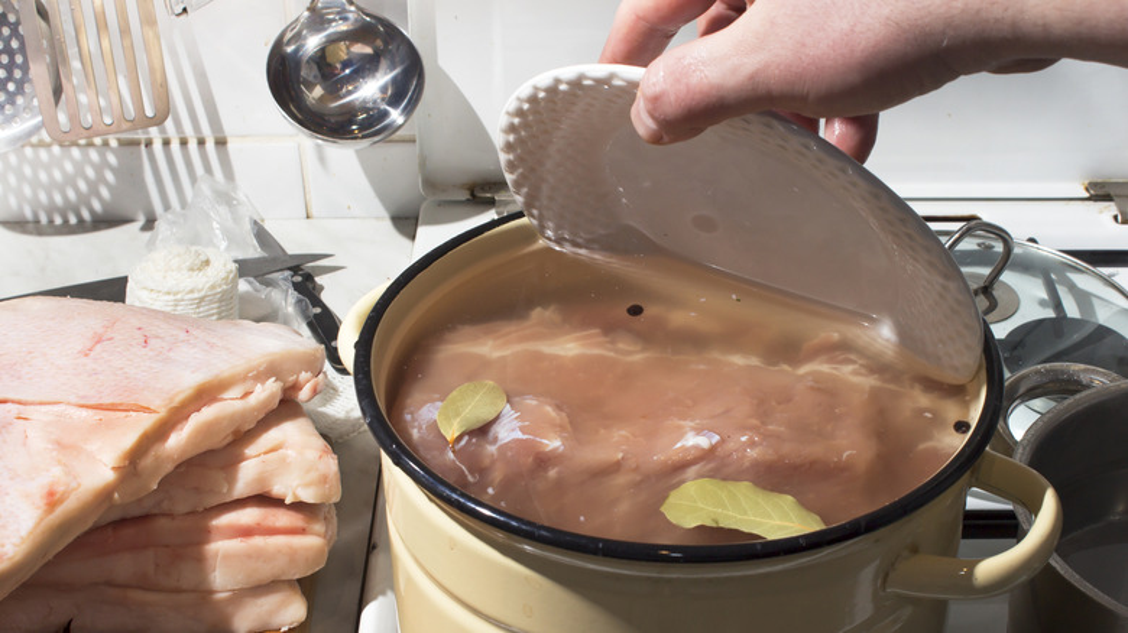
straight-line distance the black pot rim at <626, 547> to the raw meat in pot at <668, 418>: 5.5 inches
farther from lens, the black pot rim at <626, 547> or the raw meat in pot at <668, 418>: the raw meat in pot
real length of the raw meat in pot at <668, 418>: 9.2 inches
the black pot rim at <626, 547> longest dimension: 7.9 inches
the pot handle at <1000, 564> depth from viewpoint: 21.3 inches
